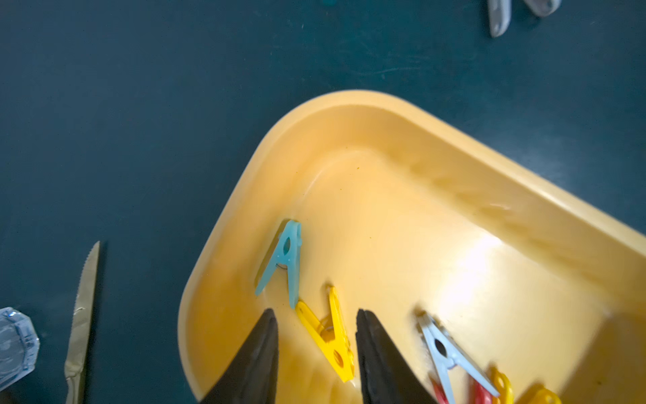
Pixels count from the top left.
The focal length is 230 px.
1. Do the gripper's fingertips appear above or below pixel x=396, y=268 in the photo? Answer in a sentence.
The gripper's fingertips appear below pixel x=396, y=268 in the photo.
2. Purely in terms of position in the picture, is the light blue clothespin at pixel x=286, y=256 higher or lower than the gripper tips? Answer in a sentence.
In the picture, the light blue clothespin at pixel x=286, y=256 appears higher than the gripper tips.
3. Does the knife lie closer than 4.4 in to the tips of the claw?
no
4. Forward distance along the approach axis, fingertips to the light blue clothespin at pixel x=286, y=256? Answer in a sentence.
I'd say 2.4 in.
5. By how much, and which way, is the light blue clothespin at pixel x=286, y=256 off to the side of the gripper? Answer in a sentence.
It's 0.9 in to the left.
